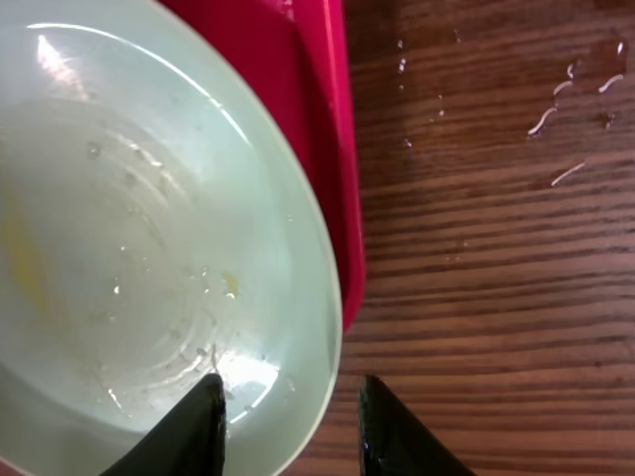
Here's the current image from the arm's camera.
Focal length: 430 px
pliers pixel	pliers not visible
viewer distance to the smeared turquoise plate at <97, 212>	12.8 centimeters
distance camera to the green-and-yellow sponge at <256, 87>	not in view
